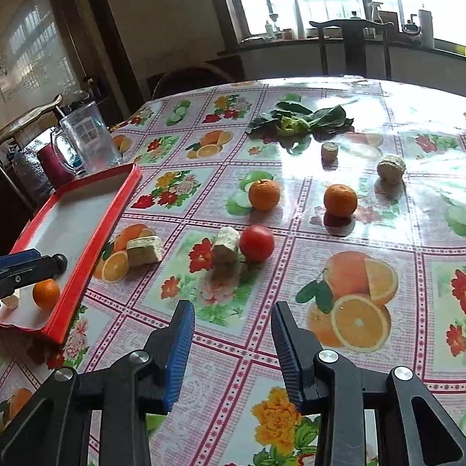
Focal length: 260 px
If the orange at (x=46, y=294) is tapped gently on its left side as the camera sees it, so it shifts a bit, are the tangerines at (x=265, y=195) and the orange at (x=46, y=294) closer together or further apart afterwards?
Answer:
Closer together
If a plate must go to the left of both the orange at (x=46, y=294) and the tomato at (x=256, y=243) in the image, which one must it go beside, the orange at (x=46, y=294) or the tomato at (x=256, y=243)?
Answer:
The orange
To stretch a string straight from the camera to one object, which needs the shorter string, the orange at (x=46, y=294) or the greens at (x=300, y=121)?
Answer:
The orange
